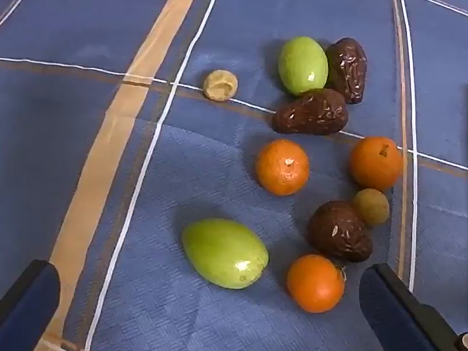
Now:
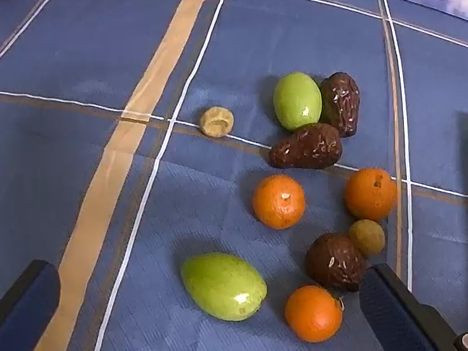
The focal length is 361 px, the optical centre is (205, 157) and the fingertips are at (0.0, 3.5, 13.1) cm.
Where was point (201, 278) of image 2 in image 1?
[201, 245]
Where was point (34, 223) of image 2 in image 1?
[34, 190]
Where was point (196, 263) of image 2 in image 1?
[197, 229]
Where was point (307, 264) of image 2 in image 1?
[310, 232]
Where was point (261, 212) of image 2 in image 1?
[263, 178]
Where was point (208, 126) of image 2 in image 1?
[211, 90]
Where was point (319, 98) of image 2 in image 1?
[325, 63]
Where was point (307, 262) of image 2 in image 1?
[310, 230]
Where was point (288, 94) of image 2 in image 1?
[293, 58]
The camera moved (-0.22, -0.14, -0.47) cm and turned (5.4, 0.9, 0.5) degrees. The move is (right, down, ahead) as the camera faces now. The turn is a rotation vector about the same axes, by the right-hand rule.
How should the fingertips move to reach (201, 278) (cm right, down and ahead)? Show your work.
Same point in image 1: (201, 245)
Lens distortion: small
With the camera's turn undone = (201, 245) rotated by (-5.4, -0.9, -0.5) degrees = (196, 282)
Disparity in x = 196 - 201 = -5 px, too small to triangulate
Depth by eye ≈ 20.3 cm
Right of the camera ≈ -0.3 cm
Down from the camera ≈ 7.1 cm
Offset = (right, down, depth) - fingertips = (-0.3, 7.1, 20.3) - (0.0, 3.5, 13.1) = (-0.3, 3.6, 7.2) cm
Between the fingers? no
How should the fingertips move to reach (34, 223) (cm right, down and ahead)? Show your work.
Same point in image 1: (34, 190)
Lens distortion: too large to triangulate
Depth by eye ≈ 25.1 cm
Right of the camera ≈ -13.1 cm
Down from the camera ≈ 5.0 cm
Offset = (right, down, depth) - fingertips = (-13.1, 5.0, 25.1) - (0.0, 3.5, 13.1) = (-13.1, 1.5, 12.0) cm
Between the fingers? no
